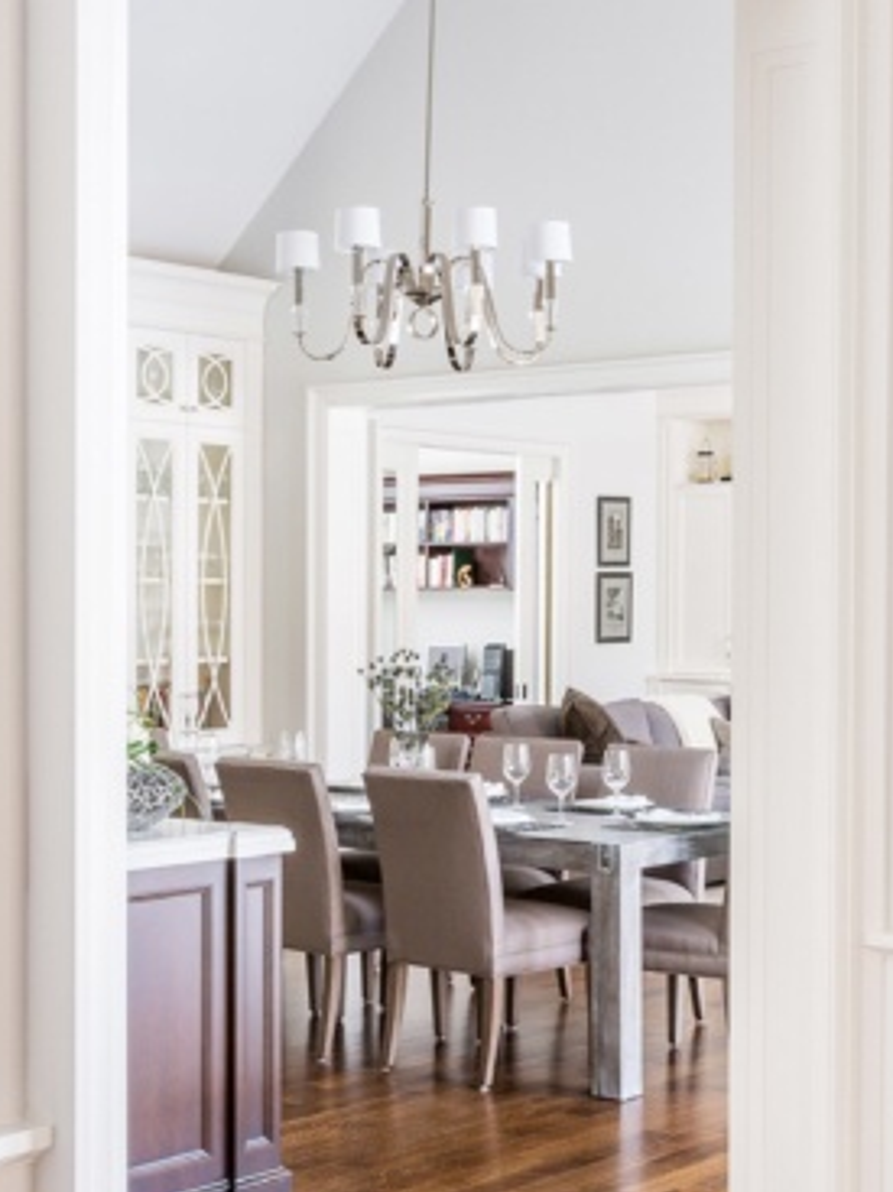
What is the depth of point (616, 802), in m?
6.984
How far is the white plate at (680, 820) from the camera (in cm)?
657.4
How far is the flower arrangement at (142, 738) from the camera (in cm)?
477.7
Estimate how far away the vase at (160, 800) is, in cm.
477.0
